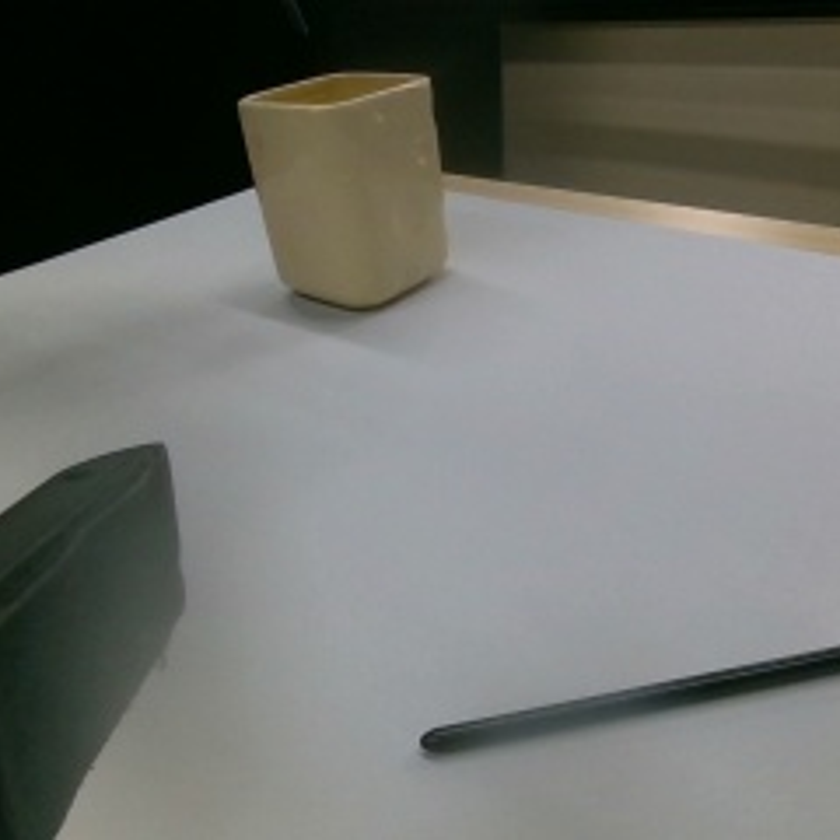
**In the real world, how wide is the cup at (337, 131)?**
Probably around 99 millimetres.

